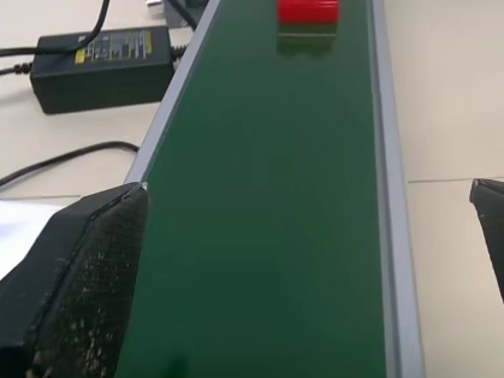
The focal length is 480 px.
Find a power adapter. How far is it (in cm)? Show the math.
Location: (124, 68)
Edges: (30, 79), (172, 61)
Span in pixels = √((172 − 30)² + (79 − 61)²) = 143 px
Real span ≈ 8.9 cm
Distance = focal length × real span ÷ span in pixels = 480 × 8.9 ÷ 143 = 29.9 cm
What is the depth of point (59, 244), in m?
0.068
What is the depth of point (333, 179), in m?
0.167
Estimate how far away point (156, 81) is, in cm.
31.4
